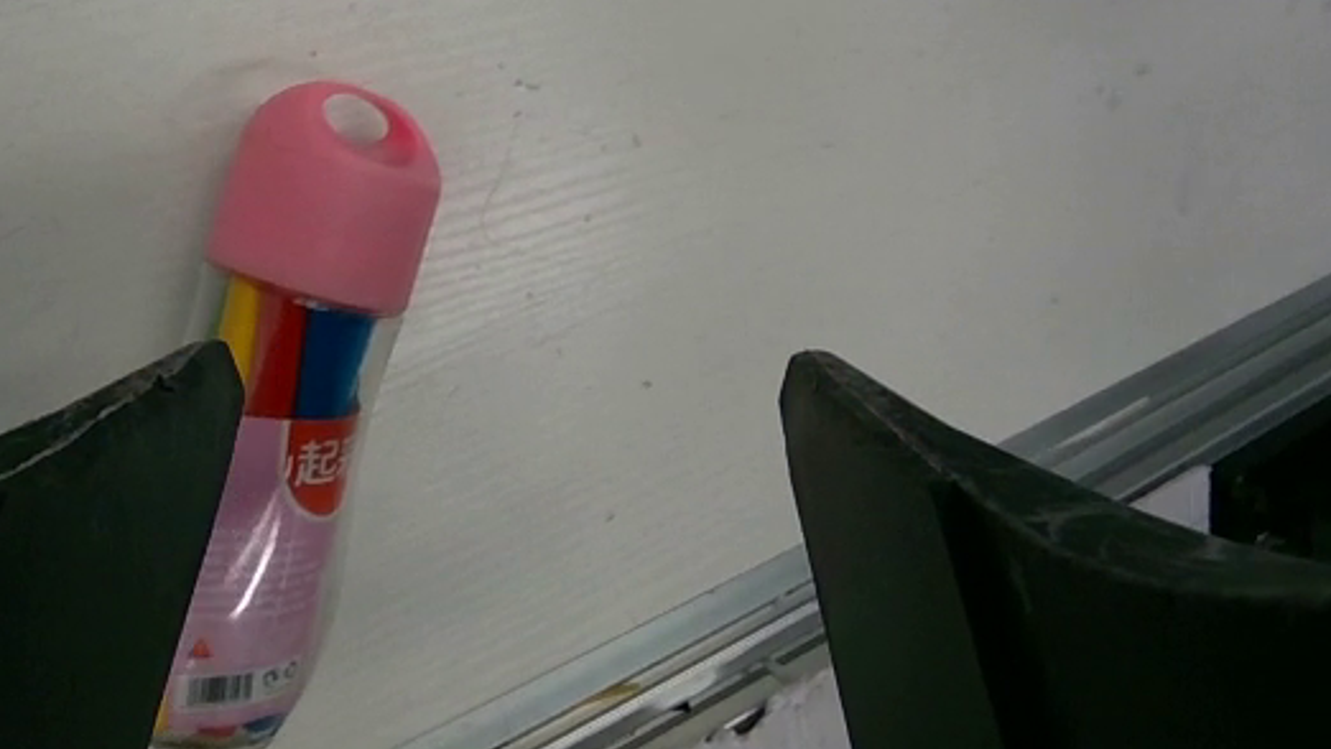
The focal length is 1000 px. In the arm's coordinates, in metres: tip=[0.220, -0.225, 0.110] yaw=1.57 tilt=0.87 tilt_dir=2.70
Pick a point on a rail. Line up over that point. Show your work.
Rail: at (1174, 401)
Where the gripper would land: (395, 312)
Error right in the image: about 0.305 m
Error up in the image: about -0.063 m
Image right, in the arm's axes = (cos(yaw), sin(yaw)) = (cos(1.57), sin(1.57)) = (0.001, 1.000)
Image up, in the arm's axes = (-sin(yaw), cos(yaw)) = (-1.000, 0.001)
Move = error right * image right + error up * image up = 0.305 * (0.001, 1.000) + (-0.063) * (-1.000, 0.001) = (0.063, 0.305) m
New position = tip + move = (0.220, -0.225) + (0.063, 0.305) = (0.283, 0.080) m
Distance to move = sqrt(0.063^2 + 0.305^2) = 0.311 m
Lined up already (within 0.02 m)? 0.311 >= 0.02, so no
